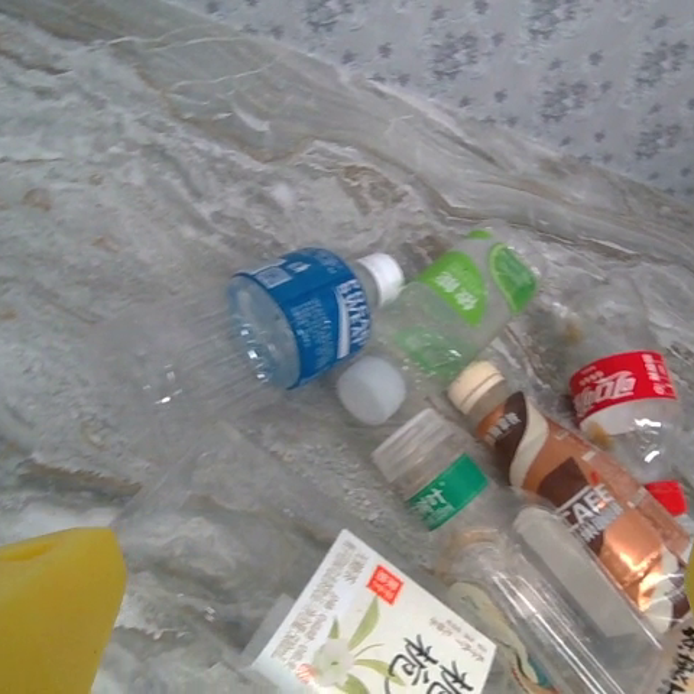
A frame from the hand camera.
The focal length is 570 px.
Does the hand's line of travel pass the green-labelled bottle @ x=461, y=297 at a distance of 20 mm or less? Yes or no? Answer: no
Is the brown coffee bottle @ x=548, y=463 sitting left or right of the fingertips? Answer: right
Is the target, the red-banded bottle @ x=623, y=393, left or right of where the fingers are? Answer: right
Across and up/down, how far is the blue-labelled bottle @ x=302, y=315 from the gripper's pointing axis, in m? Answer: 0.046 m to the left / 0.027 m down
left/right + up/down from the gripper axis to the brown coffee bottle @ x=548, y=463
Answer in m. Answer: 0.077 m to the right / 0.111 m down
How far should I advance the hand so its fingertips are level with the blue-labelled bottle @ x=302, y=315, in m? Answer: 0.170 m
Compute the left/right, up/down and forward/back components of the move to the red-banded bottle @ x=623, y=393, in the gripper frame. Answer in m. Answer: 0.130 m to the right / 0.096 m down / 0.222 m forward
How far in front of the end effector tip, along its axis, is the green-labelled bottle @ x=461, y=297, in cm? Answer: 22.4 cm
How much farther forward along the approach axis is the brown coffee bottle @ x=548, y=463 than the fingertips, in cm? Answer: 17.4 cm
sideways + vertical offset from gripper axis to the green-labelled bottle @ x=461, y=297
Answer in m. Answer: 0.032 m to the right / 0.037 m down
